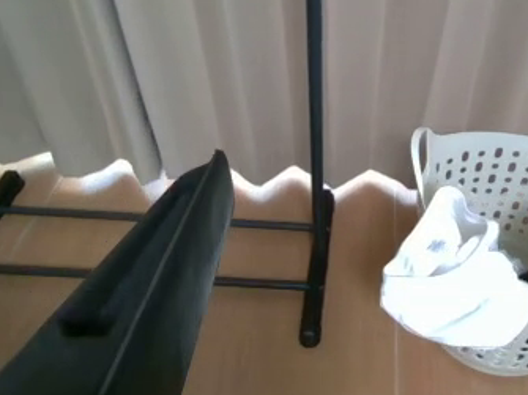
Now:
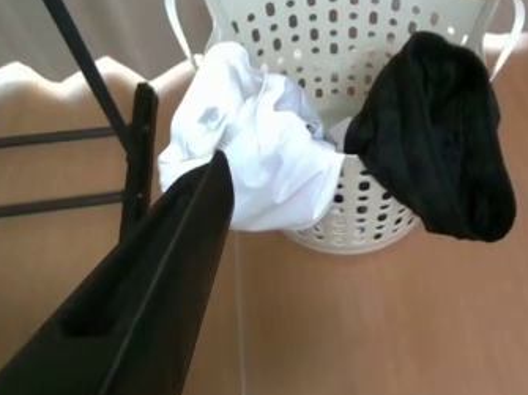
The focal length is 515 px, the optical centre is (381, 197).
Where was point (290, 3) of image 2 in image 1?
[481, 154]
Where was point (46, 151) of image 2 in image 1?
[244, 235]
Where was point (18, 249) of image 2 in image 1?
[217, 315]
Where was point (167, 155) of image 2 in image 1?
[391, 268]
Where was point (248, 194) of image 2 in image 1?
[453, 315]
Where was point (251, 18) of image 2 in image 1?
[449, 161]
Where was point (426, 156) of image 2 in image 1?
out of view
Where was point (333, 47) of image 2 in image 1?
[503, 191]
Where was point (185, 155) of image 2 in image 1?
[407, 272]
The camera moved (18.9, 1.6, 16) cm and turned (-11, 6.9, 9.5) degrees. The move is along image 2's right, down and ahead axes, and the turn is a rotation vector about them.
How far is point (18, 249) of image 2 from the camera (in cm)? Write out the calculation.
In image 1: (217, 315)
Lens distortion: too large to triangulate
Depth by eye ≈ 86.3 cm
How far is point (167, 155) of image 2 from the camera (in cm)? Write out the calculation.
In image 1: (391, 268)
Lens distortion: small
Without the rotation = (391, 268) rotated by (11, -6.9, -9.5) degrees = (332, 172)
Shift in x = 332 - 167 = 165 px
Pixels from centre = 332 - 381 = -49 px
Depth = (focal length * move right - pixels from centre * move ahead) / shift = (515 * 18.9 - (-49) * 16) / 165 = (9733.5 - (-784)) / 165 = 10517.5 / 165 = 63.7 cm
